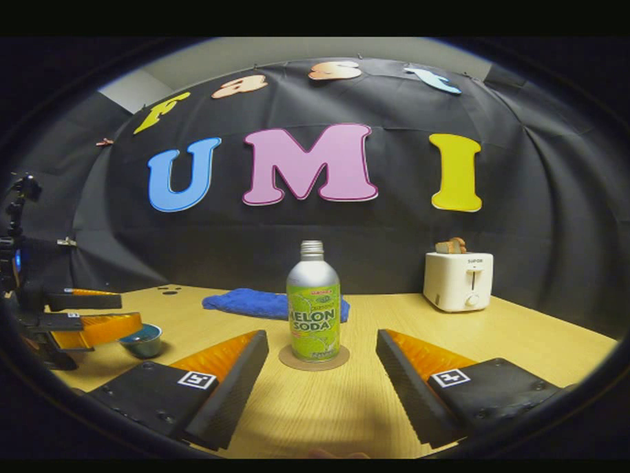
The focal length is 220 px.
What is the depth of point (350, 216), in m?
0.569
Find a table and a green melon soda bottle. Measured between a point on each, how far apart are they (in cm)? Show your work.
Table: pixel (361, 406), depth ≈ 16.9 cm
Green melon soda bottle: pixel (314, 310), depth ≈ 24.8 cm
Offset in the image plane ≈ 11.2 cm
Depth offset = 24.8 − 16.9 = 7.9 cm
Total distance = √(offset in the image plane² + depth offset²) = √(11.2² + 7.9²) = 13.7 cm
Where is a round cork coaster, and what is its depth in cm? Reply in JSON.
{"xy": [315, 365], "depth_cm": 25.9}
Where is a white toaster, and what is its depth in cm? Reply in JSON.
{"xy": [458, 279], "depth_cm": 39.8}
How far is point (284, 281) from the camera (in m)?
0.627
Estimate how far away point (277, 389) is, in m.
0.203
